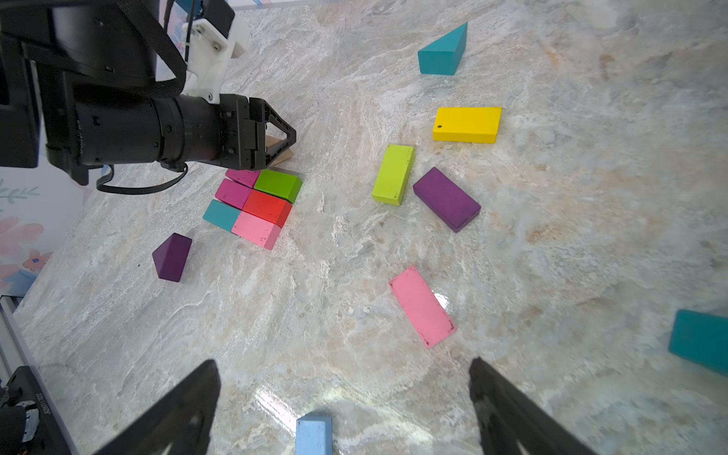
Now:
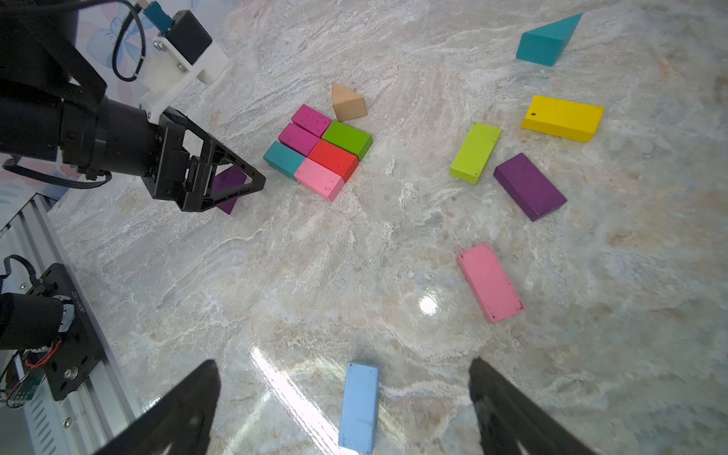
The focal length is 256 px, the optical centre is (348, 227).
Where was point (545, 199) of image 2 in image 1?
[461, 209]
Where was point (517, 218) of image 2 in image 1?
[442, 232]
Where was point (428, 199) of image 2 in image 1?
[358, 229]
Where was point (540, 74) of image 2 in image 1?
[445, 84]
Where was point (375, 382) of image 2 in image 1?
[325, 437]
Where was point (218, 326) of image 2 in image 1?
hidden
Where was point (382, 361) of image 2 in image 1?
[333, 410]
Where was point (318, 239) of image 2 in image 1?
[261, 292]
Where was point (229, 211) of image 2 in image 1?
[178, 278]
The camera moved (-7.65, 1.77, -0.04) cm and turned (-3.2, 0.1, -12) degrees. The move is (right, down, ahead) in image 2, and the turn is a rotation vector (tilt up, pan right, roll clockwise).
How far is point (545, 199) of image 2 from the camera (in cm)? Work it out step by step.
Same point in image 1: (461, 209)
Lens distortion: small
Corrected for the turn = (461, 209) rotated by (3.2, -0.1, 12) degrees = (464, 219)
Disparity in x = 464 - 545 = -81 px
Pixels from centre = 464 - 348 = 116 px
Depth = (focal length * move right - pixels from centre * move ahead) / disparity = (256 * (-7.65) - 116 * (-0.04)) / (-81) = (-1958.4 - (-4.64)) / (-81) = -1953.76 / (-81) = 24.1 cm
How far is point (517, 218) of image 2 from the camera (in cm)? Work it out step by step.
Same point in image 1: (442, 232)
Lens distortion: small
Corrected for the turn = (442, 232) rotated by (3.2, -0.1, 12) degrees = (440, 237)
Disparity in x = 440 - 517 = -77 px
Pixels from centre = 440 - 348 = 92 px
Depth = (focal length * move right - pixels from centre * move ahead) / disparity = (256 * (-7.65) - 92 * (-0.04)) / (-77) = (-1958.4 - (-3.68)) / (-77) = -1954.72 / (-77) = 25.4 cm
